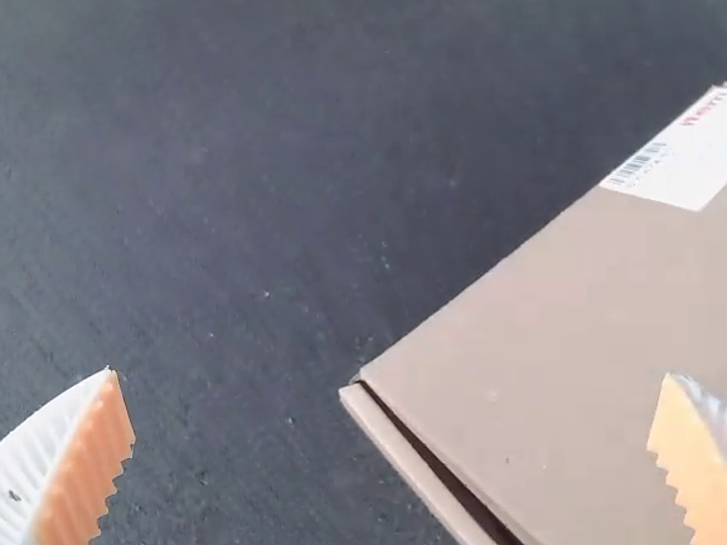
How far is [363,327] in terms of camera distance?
0.28 meters

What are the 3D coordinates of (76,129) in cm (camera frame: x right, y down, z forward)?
(-15.0, -7.4, 32.5)

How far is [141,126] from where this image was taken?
0.32m

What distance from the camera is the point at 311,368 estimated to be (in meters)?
0.28

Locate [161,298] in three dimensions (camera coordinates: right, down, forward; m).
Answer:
(-0.088, 0.011, 0.291)

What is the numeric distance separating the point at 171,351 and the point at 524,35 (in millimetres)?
231

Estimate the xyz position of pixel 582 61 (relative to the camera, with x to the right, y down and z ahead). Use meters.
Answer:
(0.111, -0.109, 0.326)

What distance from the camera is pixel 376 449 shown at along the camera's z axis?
267 mm

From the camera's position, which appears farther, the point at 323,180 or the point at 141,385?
the point at 323,180

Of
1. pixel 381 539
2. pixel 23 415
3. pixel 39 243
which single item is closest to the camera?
pixel 381 539

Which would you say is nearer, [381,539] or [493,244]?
[381,539]

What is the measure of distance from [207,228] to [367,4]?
147 mm

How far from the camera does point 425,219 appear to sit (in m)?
0.30

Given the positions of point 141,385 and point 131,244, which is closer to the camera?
point 141,385

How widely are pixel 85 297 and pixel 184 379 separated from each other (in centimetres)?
6.4

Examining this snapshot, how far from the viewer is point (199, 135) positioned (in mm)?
319

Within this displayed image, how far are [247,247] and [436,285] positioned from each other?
83 millimetres

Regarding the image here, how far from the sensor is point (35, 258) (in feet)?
0.99

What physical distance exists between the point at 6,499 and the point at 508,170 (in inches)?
10.31

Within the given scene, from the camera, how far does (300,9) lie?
34.4cm

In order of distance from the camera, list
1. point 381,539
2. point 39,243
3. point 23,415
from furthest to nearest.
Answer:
point 39,243 → point 23,415 → point 381,539

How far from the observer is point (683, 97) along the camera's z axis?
318 mm

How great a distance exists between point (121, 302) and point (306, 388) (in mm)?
92
